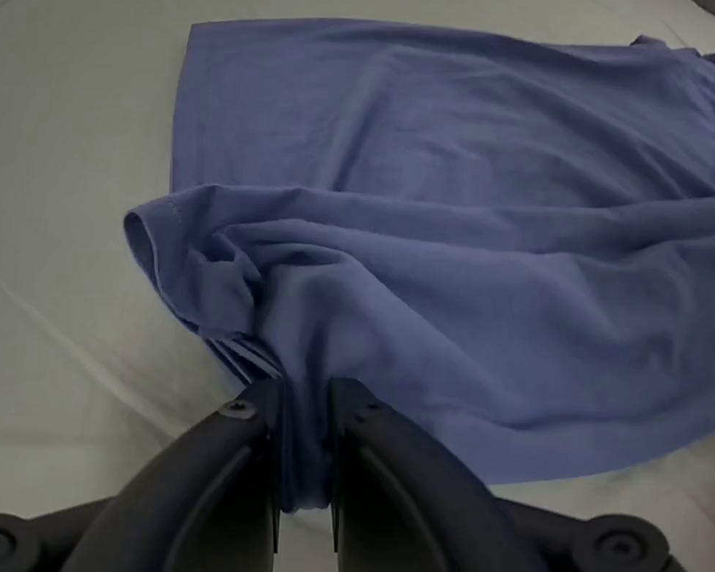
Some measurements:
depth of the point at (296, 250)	15.1 cm
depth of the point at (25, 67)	25.1 cm
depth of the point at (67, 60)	25.9 cm
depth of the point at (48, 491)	11.2 cm
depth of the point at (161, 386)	14.2 cm
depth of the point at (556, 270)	17.1 cm
